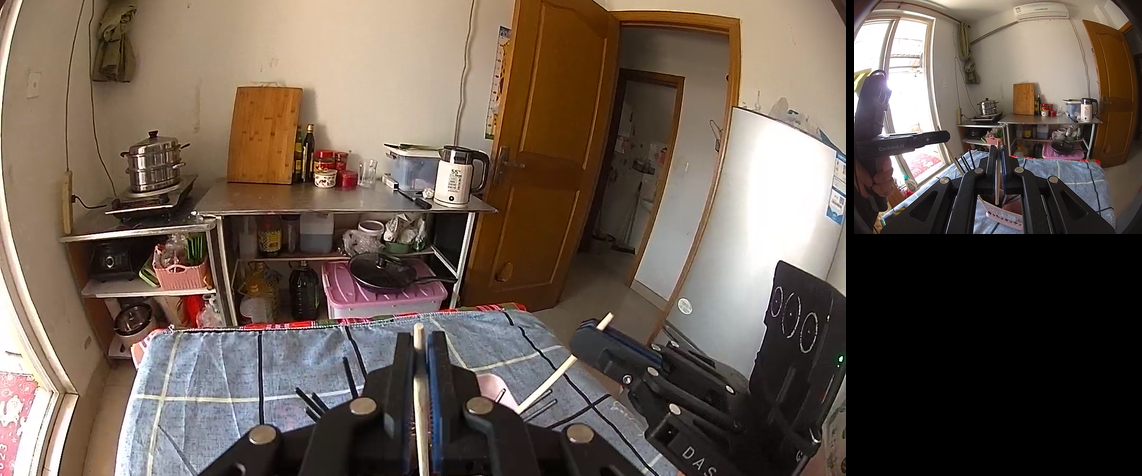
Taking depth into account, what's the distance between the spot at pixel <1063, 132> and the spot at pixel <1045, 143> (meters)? 0.29 m
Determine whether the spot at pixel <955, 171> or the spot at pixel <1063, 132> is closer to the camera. The spot at pixel <955, 171> is in front.
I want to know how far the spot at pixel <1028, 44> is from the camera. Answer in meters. It's 1.29 m away.
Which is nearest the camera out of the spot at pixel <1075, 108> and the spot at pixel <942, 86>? The spot at pixel <1075, 108> is in front.
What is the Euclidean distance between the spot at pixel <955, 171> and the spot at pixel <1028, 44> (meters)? Close to 1.73 m.
